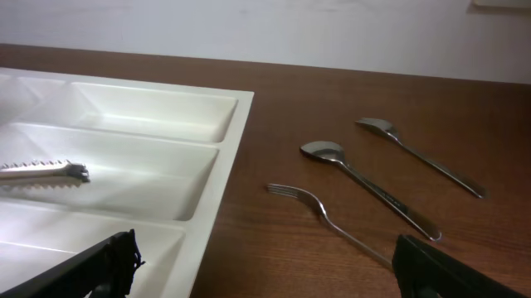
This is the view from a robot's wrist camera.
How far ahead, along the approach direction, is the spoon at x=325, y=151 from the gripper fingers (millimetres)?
247
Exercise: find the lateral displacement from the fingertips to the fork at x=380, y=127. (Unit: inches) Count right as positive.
+6.8
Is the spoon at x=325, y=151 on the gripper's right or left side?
right
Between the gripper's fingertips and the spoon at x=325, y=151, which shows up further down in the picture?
the gripper's fingertips
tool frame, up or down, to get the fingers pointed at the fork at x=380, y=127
down
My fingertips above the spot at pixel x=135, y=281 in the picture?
yes
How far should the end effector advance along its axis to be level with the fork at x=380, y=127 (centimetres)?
30.6
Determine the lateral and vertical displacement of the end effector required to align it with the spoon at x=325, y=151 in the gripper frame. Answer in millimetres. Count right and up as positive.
+80, -80
